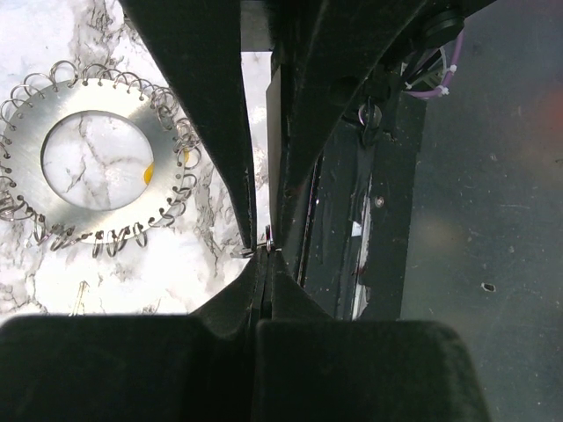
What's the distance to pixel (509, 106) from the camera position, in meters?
0.473 m

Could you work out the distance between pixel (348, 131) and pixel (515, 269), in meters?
0.302 m

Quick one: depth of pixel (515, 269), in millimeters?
460 mm

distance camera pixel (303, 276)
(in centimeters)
35.8 cm

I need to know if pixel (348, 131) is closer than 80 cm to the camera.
Yes

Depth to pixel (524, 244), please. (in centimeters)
46.8 cm

